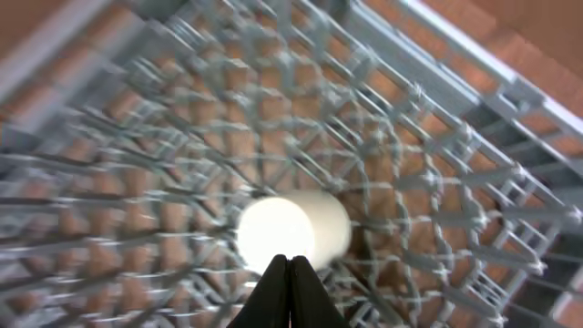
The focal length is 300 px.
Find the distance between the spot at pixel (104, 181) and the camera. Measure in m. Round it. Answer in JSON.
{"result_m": 0.32}
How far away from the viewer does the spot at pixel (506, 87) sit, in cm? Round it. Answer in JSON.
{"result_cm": 26}
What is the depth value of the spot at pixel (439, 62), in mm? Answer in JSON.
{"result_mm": 290}
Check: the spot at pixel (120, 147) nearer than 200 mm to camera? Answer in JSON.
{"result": false}
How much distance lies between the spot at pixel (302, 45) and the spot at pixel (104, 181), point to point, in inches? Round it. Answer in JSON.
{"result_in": 11}
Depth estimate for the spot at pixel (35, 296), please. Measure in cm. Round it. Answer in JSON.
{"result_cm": 30}
